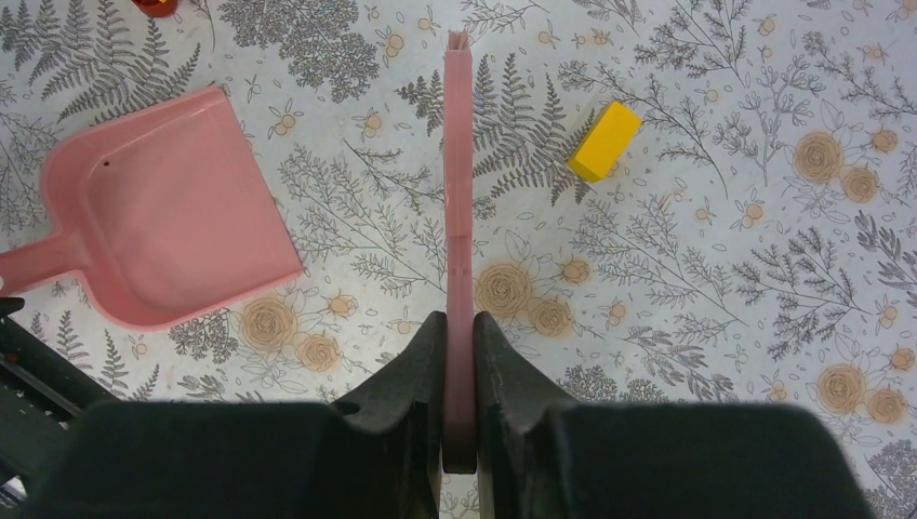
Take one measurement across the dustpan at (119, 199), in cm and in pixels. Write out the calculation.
Actual size ≈ 14.3 cm
Endpoints: (91, 127), (168, 326)
Size in the image = √((168 − 91)² + (326 − 127)²) = 213 px
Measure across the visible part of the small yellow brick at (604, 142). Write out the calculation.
Actual size ≈ 2.5 cm
Endpoints: (590, 132), (619, 154)
Size in the image = √((619 − 590)² + (154 − 132)²) = 36 px
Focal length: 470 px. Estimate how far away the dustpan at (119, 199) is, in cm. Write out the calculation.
Depth = focal length × actual size ÷ size in the image = 470 × 14.3 ÷ 213 = 31.6 cm
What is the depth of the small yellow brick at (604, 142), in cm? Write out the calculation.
Depth = focal length × actual size ÷ size in the image = 470 × 2.5 ÷ 36 = 32.6 cm
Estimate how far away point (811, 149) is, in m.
0.357
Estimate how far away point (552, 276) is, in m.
0.347
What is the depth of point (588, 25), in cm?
34.3
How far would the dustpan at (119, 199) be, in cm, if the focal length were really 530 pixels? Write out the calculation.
Depth = focal length × actual size ÷ size in the image = 530 × 14.3 ÷ 213 = 35.6 cm
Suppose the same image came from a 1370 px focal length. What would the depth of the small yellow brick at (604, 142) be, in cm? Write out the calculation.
Depth = focal length × actual size ÷ size in the image = 1370 × 2.5 ÷ 36 = 95.1 cm
